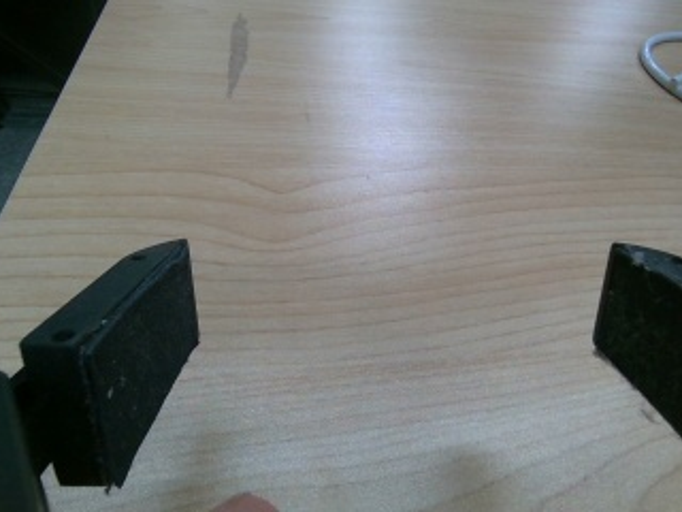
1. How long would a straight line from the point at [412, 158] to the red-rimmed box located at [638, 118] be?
I can't answer that: there isn't a red-rimmed box in the photo.
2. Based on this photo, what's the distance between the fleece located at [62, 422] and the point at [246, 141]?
This photo doesn't show any fleece.
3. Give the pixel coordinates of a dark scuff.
[237, 50]
